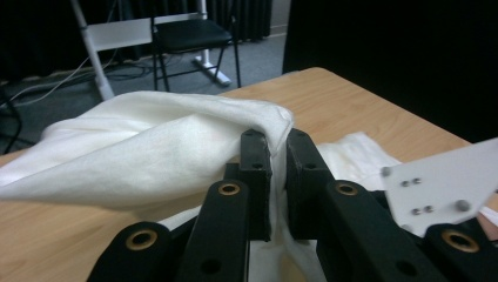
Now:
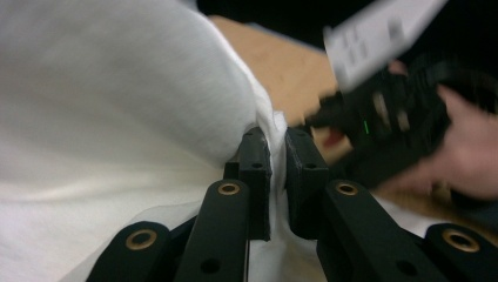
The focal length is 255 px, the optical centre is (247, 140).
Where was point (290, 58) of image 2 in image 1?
[384, 112]
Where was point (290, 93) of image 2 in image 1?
[385, 141]
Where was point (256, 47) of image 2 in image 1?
[355, 99]
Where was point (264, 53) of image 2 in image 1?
[362, 105]
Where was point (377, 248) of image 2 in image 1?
on the gripper
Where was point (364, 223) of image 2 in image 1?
on the gripper
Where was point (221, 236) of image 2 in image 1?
on the gripper
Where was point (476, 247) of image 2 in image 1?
on the gripper
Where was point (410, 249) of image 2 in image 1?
on the gripper
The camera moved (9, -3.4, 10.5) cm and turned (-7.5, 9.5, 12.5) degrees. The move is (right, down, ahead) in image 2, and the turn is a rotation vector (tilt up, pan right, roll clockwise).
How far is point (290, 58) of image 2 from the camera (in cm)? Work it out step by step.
In image 1: (384, 112)
Lens distortion: small
With the camera's turn undone = (384, 112) rotated by (7.5, -9.5, -12.5) degrees = (325, 57)
Shift in x = 325 - 290 = 35 px
Pixels from centre = 325 - 247 = 78 px
Depth = (focal length · move right - pixels from centre · move ahead) / shift = (255 · 9 - 78 · 10.5) / 35 = (2295 - 819) / 35 = 1476 / 35 = 42.2 cm
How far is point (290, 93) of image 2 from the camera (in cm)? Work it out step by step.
In image 1: (385, 141)
Lens distortion: small
With the camera's turn undone = (385, 141) rotated by (7.5, -9.5, -12.5) degrees = (330, 85)
Shift in x = 330 - 290 = 40 px
Pixels from centre = 330 - 247 = 83 px
Depth = (focal length · move right - pixels from centre · move ahead) / shift = (255 · 9 - 83 · 10.5) / 40 = (2295 - 871.5) / 40 = 1423.5 / 40 = 35.6 cm
